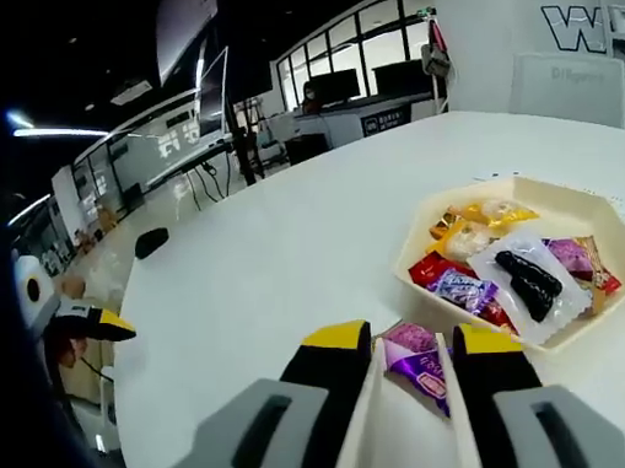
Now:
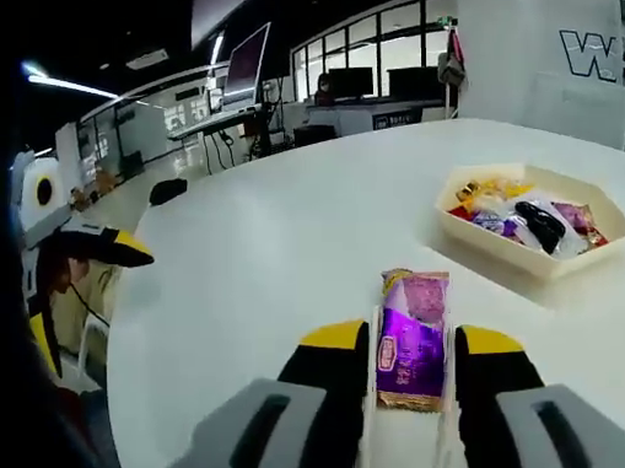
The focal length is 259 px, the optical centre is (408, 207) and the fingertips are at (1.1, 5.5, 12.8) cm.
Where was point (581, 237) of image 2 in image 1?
[583, 287]
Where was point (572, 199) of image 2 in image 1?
[573, 227]
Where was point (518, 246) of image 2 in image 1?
[495, 327]
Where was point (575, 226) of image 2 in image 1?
[575, 272]
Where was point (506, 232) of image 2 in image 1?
[482, 301]
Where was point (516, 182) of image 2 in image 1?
[502, 209]
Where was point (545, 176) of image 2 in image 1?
[540, 190]
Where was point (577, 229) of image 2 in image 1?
[578, 274]
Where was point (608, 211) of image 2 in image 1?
[619, 241]
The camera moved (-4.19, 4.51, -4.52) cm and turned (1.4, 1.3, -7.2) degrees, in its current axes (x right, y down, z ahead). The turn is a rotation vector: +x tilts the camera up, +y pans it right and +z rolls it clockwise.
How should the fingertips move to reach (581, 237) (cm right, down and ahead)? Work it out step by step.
In image 1: (583, 287)
Lens distortion: too large to triangulate
Depth by eye ≈ 18.4 cm
Right of the camera ≈ 14.7 cm
Down from the camera ≈ 2.6 cm
Offset = (right, down, depth) - fingertips = (14.7, 2.6, 18.4) - (1.1, 5.5, 12.8) = (13.6, -2.9, 5.6) cm
If I closed now, would that point be between the fingertips? no
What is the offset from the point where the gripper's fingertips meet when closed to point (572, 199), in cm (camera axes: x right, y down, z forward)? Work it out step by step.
In image 1: (573, 227)
Lens distortion: too large to triangulate
Depth by eye ≈ 28.2 cm
Right of the camera ≈ 21.0 cm
Down from the camera ≈ -1.0 cm
Offset = (right, down, depth) - fingertips = (21.0, -1.0, 28.2) - (1.1, 5.5, 12.8) = (19.9, -6.5, 15.4) cm
If I closed now, would that point be between the fingertips? no
